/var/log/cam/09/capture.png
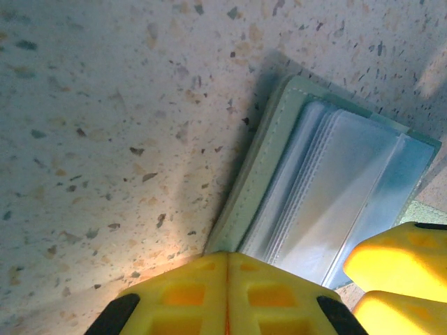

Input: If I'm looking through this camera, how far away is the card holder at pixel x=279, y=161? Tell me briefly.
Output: 8.4 cm.
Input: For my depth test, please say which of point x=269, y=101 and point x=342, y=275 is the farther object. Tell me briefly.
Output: Point x=342, y=275, I'd say.
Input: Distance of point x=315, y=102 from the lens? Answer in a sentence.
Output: I'd say 8.5 cm.
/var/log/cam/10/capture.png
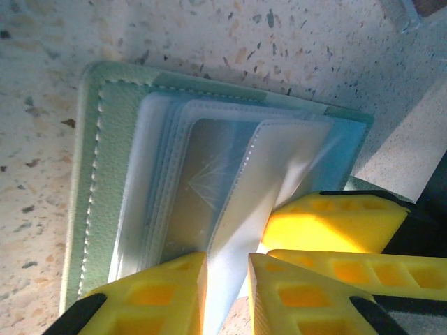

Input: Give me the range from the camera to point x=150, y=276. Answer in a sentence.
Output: Point x=150, y=276 sits about 7.2 cm away.
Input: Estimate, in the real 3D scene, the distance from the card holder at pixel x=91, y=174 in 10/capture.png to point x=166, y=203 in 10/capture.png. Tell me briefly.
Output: Close to 2.1 cm.
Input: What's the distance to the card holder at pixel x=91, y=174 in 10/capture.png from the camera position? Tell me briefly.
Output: Somewhere near 6.3 cm.
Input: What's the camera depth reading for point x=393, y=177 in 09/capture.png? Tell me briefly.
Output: Looks like 14.7 cm.
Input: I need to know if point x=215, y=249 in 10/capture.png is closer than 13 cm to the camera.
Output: Yes
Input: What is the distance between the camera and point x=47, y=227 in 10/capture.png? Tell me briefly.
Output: Depth: 6.4 cm.
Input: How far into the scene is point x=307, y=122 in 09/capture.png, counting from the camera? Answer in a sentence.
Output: The camera is 8.4 cm from point x=307, y=122 in 09/capture.png.
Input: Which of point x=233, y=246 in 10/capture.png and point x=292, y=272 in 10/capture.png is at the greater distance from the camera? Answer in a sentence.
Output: Point x=233, y=246 in 10/capture.png is farther.
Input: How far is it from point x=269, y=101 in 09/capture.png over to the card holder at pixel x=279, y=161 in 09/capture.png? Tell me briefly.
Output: Straight line: 1.9 cm.
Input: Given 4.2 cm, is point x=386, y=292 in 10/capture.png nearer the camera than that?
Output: No
